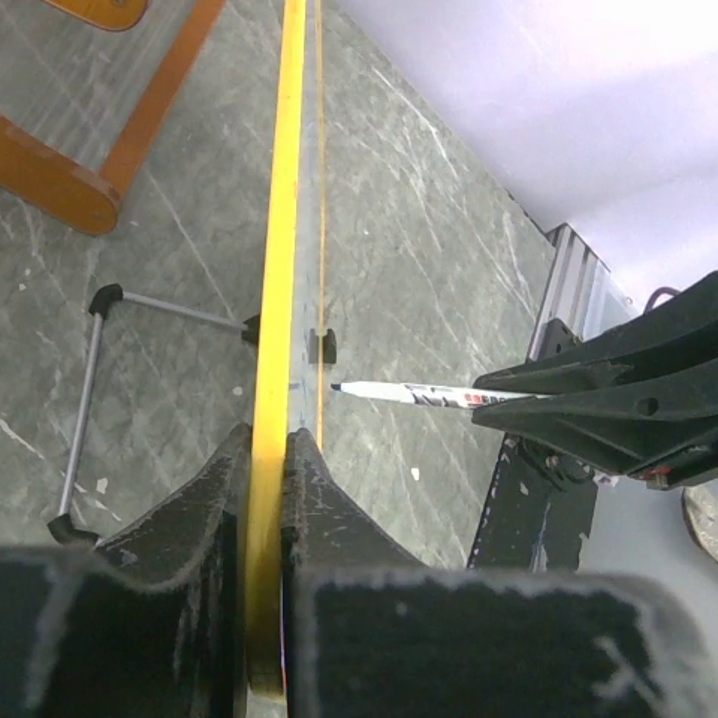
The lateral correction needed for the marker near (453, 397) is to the right.
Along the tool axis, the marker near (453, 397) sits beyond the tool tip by 0.105 m.
